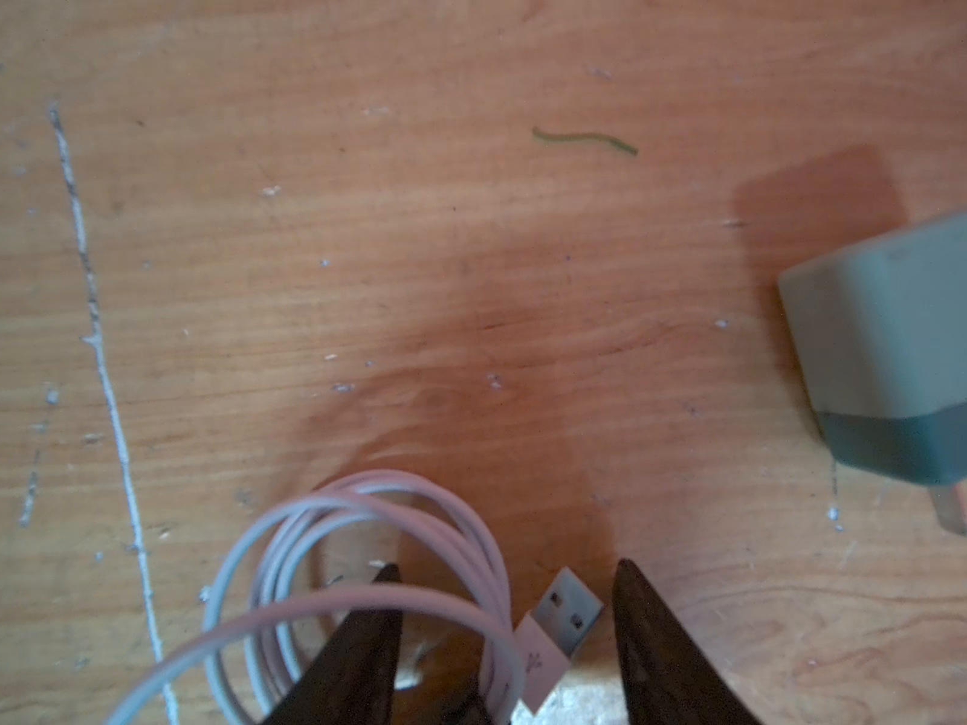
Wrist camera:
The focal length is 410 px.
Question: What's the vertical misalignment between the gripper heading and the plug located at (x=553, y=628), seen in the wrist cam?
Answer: Down by 11 millimeters.

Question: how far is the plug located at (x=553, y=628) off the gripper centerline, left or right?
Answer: Right by 10 millimeters.

